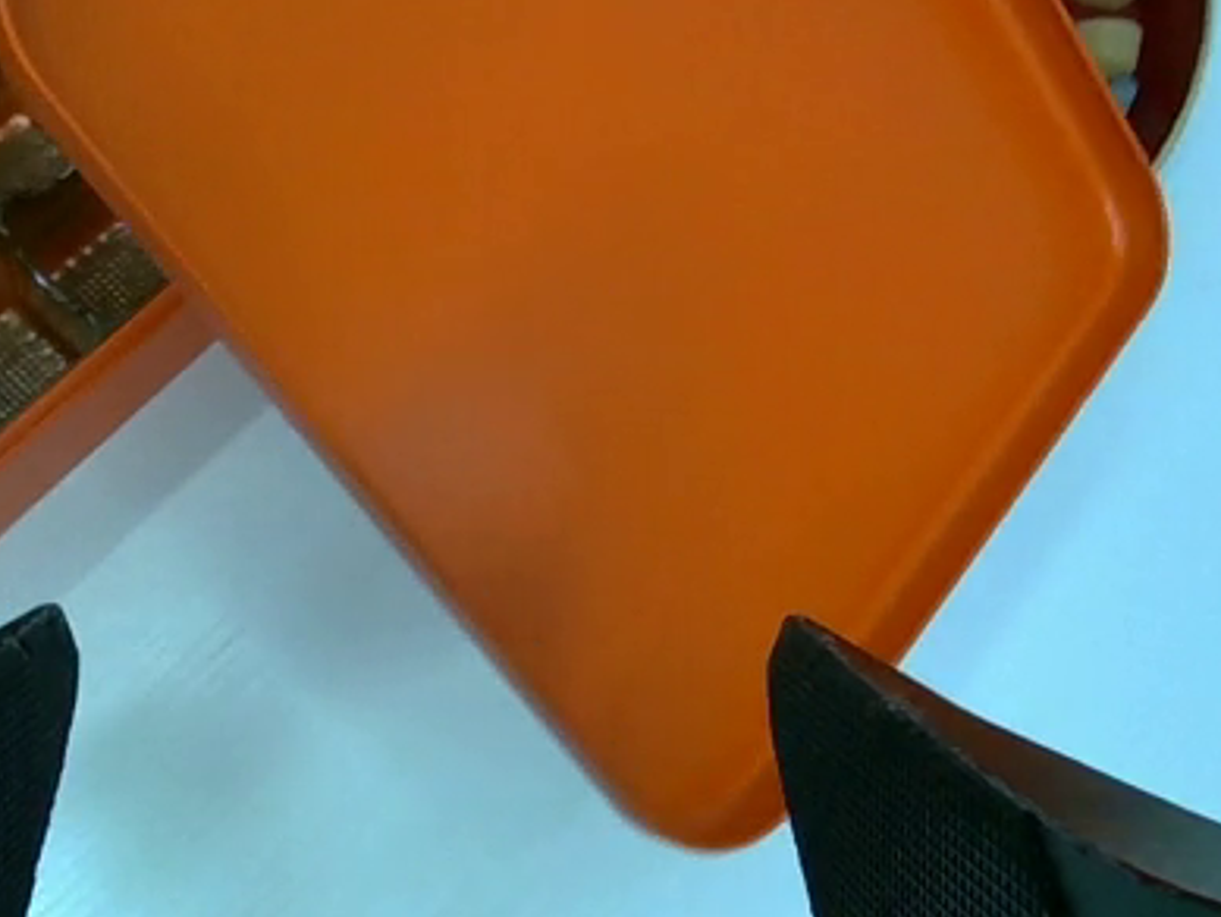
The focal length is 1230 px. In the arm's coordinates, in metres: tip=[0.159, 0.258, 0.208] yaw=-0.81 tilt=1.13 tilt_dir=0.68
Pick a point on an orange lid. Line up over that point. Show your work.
Orange lid: at (679, 221)
Where the gripper would land: (315, 733)
Gap right in the picture ≈ 0.055 m
Gap up in the picture ≈ 0.083 m
Picture right, in the arm's axes = (cos(yaw), sin(yaw)) = (cos(-0.81), sin(-0.81)) = (0.689, -0.724)
Picture up, in the arm's axes = (-sin(yaw), cos(yaw)) = (0.724, 0.689)
Move = gap right × picture right + gap up × picture up = 0.055 × (0.689, -0.724) + 0.083 × (0.724, 0.689) = (0.098, 0.017) m
New position = tip + move = (0.159, 0.258) + (0.098, 0.017) = (0.257, 0.275) m
Distance to move = √(0.098² + 0.017²) = 0.099 m
Lined up already (within 0.02 m)? 0.099 ≥ 0.02, so no
